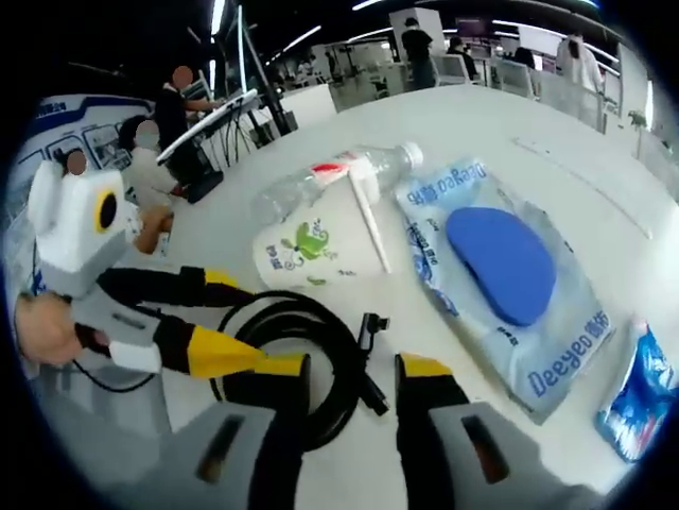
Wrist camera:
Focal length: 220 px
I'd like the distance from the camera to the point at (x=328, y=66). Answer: ~143.0in
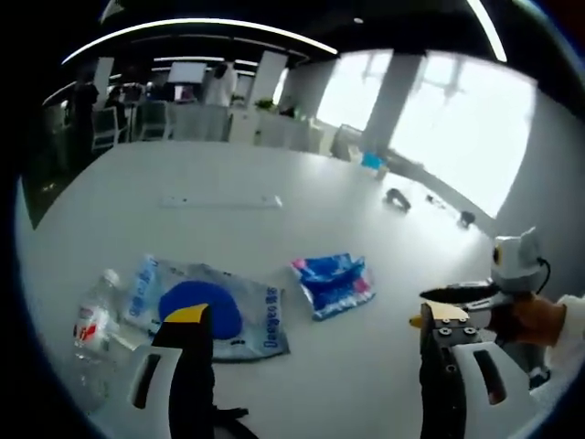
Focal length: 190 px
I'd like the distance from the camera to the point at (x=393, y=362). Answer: ~8.3in
